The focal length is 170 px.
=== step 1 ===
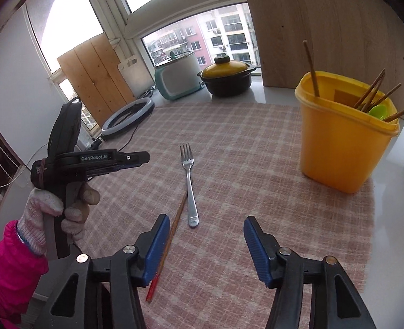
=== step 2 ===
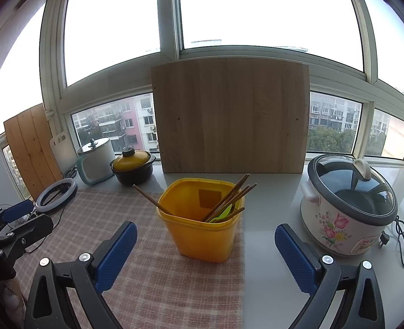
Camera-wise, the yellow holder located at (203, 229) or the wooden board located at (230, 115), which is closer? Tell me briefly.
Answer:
the yellow holder
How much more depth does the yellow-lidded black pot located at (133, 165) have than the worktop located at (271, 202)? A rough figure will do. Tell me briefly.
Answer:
By about 4 in.
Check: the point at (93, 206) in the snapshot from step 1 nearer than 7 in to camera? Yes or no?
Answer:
no
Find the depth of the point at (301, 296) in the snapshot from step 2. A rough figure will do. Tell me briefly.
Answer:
Roughly 8 in.
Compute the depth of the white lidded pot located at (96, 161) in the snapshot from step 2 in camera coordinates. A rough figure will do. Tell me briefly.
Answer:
Its depth is about 24 in.
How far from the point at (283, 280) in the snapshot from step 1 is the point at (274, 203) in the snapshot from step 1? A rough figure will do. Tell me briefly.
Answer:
approx 7 in
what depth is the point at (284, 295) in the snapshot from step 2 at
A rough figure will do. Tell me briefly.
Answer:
Around 9 in.
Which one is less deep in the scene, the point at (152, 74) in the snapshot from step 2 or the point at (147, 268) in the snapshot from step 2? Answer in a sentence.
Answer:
The point at (147, 268) in the snapshot from step 2 sits closer.
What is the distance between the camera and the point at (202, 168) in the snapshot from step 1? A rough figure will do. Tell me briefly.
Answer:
Looks like 13 in.
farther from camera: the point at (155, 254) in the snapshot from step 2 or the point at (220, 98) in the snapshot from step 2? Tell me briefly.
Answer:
The point at (220, 98) in the snapshot from step 2.
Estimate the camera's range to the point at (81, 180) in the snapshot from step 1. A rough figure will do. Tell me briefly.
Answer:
Estimated at 7 in.
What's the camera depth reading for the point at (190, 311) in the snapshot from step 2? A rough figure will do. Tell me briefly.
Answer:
Around 8 in.
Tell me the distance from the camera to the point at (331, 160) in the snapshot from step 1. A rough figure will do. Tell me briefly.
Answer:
About 7 in.
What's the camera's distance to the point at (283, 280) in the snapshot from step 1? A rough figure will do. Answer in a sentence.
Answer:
The camera is 2 in from the point at (283, 280) in the snapshot from step 1.
